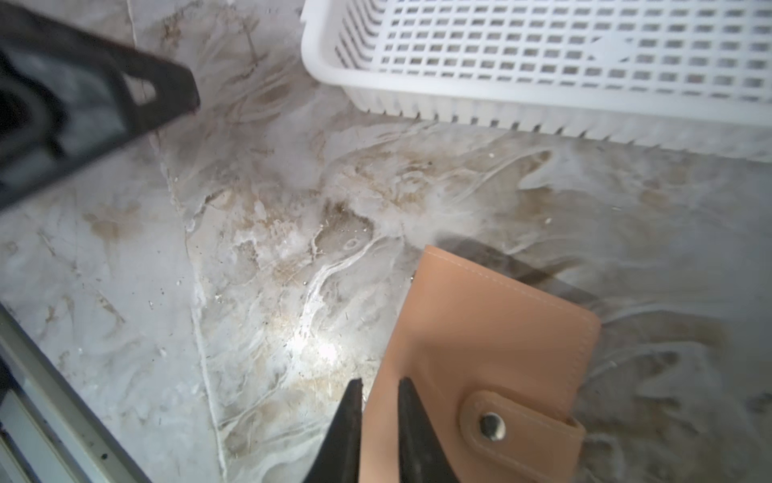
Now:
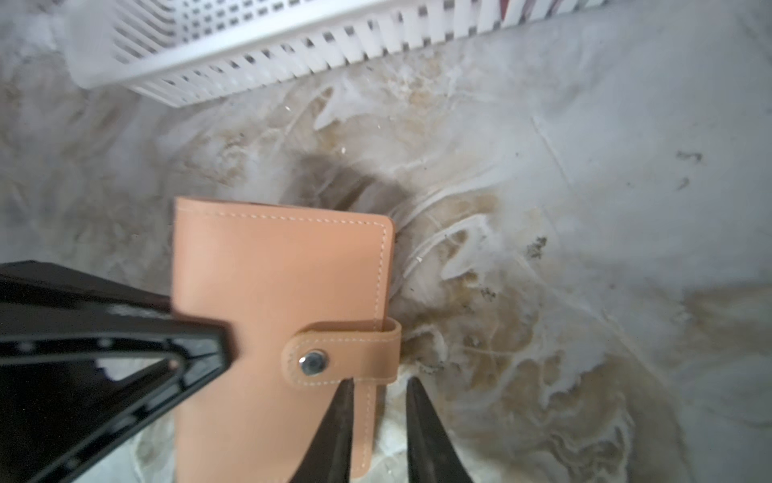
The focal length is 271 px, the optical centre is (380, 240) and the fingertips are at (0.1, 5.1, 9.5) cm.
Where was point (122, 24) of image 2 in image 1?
[346, 17]
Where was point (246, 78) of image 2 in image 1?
[461, 115]
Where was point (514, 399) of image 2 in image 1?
out of view
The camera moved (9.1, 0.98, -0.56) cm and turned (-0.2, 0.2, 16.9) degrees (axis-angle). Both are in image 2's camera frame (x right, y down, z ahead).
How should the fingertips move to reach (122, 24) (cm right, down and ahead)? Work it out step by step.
Same point in image 1: (346, 17)
Lens distortion: small
Without the rotation = (346, 17) rotated by (0.2, -0.2, -16.9) degrees = (281, 35)
Disparity in x = 281 - 122 = 159 px
Pixels from centre = 281 - 380 = -99 px
Depth = (focal length * move right - pixels from centre * move ahead) / disparity = (271 * 9.1 - (-99) * (-0.56)) / 159 = (2466.1 - 55.44) / 159 = 2410.66 / 159 = 15.2 cm
Right of the camera ~ -14.5 cm
Down from the camera ~ -11.3 cm
From the fingertips = (right, down, depth) - fingertips = (-14.5, -11.3, 15.2) - (0.1, 5.1, 9.5) = (-14.6, -16.4, 5.7) cm
Between the fingers? no
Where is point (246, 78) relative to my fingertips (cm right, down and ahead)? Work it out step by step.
Same point in image 1: (461, 115)
Lens distortion: small
Without the rotation = (461, 115) rotated by (0.2, -0.2, -16.9) degrees = (420, 96)
Disparity in x = 420 - 246 = 174 px
Pixels from centre = 420 - 380 = 40 px
Depth = (focal length * move right - pixels from centre * move ahead) / disparity = (271 * 9.1 - 40 * (-0.56)) / 174 = (2466.1 - (-22.4)) / 174 = 2488.5 / 174 = 14.3 cm
Right of the camera ~ -7.1 cm
Down from the camera ~ -8.0 cm
From the fingertips = (right, down, depth) - fingertips = (-7.1, -8.0, 14.3) - (0.1, 5.1, 9.5) = (-7.2, -13.1, 4.8) cm
Between the fingers? no
